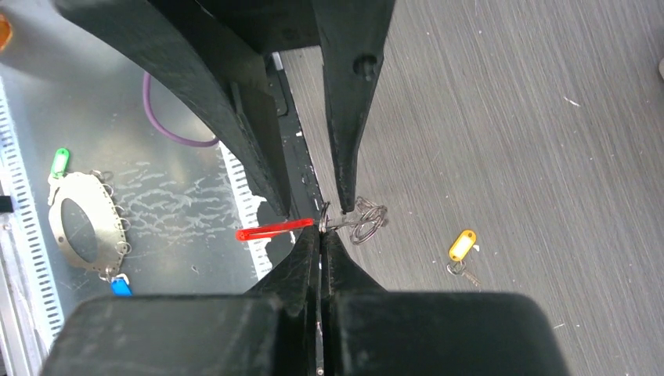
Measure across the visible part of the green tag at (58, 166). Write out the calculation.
Physical span: about 5.0 cm
Opposite edges: (55, 177), (64, 148)
Span in pixels = sqrt((64 - 55)^2 + (177 - 148)^2) = 30 px
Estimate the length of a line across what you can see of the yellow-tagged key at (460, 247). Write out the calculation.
Physical span: about 4.9 cm
Opposite edges: (452, 259), (472, 232)
Span in pixels = sqrt((472 - 452)^2 + (259 - 232)^2) = 34 px
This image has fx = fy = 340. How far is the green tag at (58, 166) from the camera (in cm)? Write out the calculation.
Depth = focal length * physical span / span in pixels = 340 * 5.0 / 30 = 56.7 cm
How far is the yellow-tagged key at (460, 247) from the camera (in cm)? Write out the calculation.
Depth = focal length * physical span / span in pixels = 340 * 4.9 / 34 = 49.0 cm
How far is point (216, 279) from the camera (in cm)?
52.0
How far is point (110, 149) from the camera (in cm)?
54.2
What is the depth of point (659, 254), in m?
0.453
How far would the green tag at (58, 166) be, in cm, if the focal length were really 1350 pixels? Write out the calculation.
Depth = focal length * physical span / span in pixels = 1350 * 5.0 / 30 = 225.0 cm
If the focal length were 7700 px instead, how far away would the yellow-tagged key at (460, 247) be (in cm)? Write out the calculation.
Depth = focal length * physical span / span in pixels = 7700 * 4.9 / 34 = 1109.7 cm
